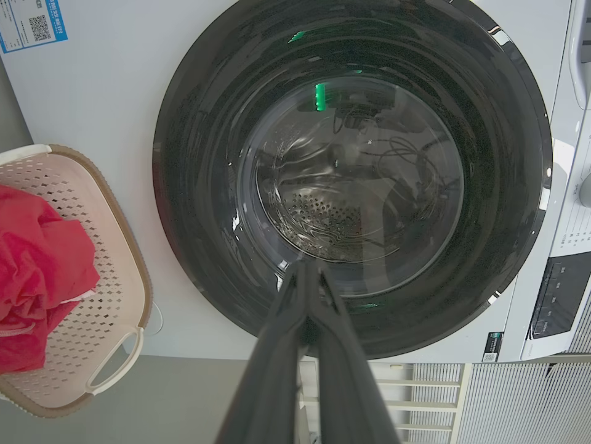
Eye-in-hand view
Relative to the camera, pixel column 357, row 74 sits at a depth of 0.314 m.
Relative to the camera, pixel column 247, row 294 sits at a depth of 0.419 m.
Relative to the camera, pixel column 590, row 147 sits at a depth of 0.308 m.
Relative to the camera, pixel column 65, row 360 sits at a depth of 0.404 m.
